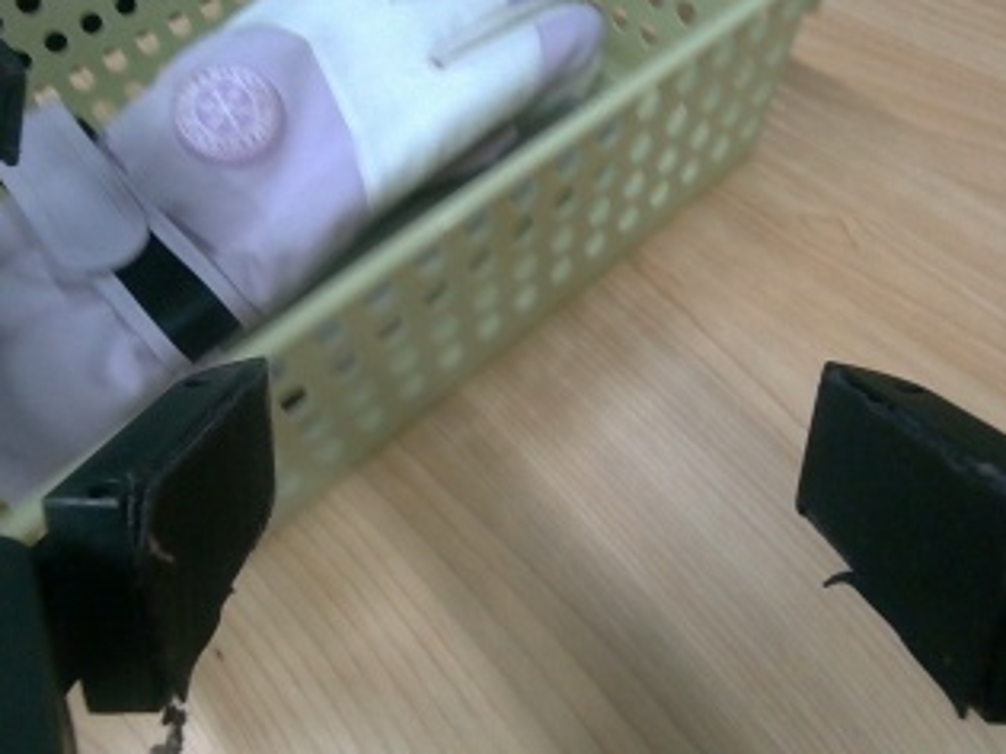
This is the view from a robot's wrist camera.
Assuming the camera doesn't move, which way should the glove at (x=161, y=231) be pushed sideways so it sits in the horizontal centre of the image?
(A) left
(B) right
B
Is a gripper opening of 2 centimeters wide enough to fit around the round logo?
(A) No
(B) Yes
A
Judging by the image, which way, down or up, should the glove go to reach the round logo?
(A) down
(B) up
B
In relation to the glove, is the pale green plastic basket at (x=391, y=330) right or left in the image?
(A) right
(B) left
A
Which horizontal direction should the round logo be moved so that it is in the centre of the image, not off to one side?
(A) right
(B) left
A
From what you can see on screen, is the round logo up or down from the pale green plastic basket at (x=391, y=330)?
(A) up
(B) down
A
